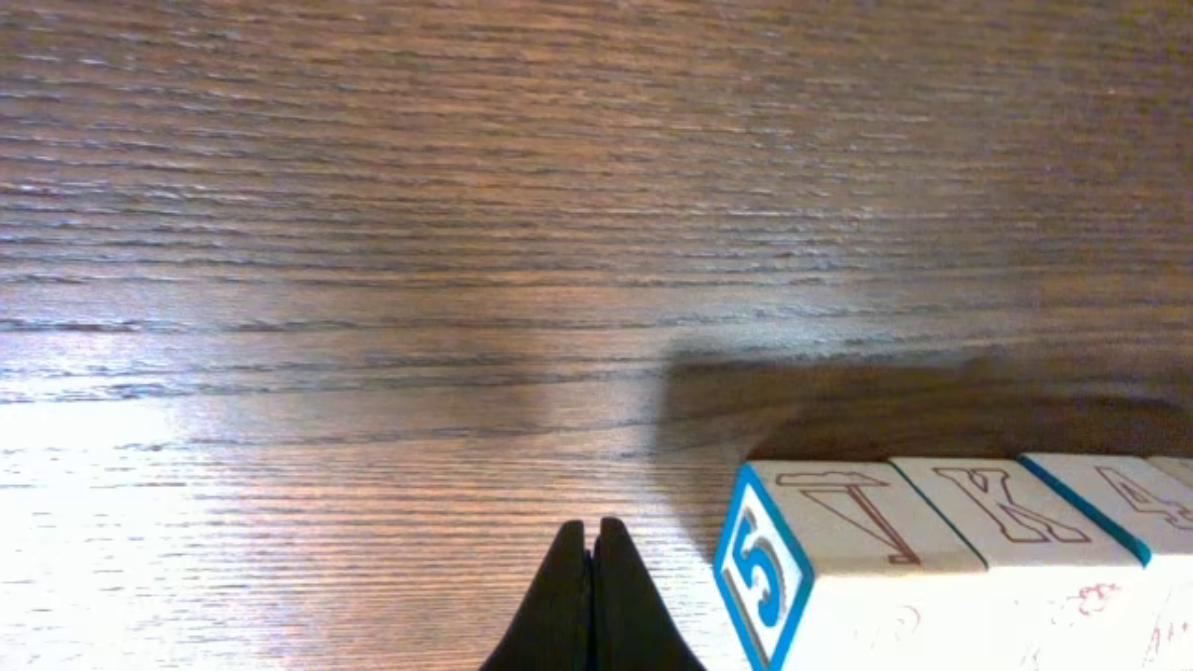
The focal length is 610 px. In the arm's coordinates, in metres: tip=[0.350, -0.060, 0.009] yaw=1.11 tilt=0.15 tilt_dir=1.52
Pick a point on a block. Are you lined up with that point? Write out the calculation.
Block: at (850, 578)
Going straight down, the gripper lands at: (580, 478)
Error right in the picture ≈ 0.038 m
Error up in the picture ≈ 0.000 m
Picture right, in the arm's axes = (cos(yaw), sin(yaw)) = (cos(1.11), sin(1.11)) = (0.445, 0.896)
Picture up, in the arm's axes = (-sin(yaw), cos(yaw)) = (-0.896, 0.445)
Move = error right × picture right + error up × picture up = 0.038 × (0.445, 0.896) + 0.000 × (-0.896, 0.445) = (0.017, 0.034) m
Goal = tip + move = (0.350, -0.060) + (0.017, 0.034) = (0.367, -0.026) m
Length of the move = √(0.017² + 0.034²) = 0.038 m
Lined up (within 0.02 m)? 0.038 ≥ 0.02, so no
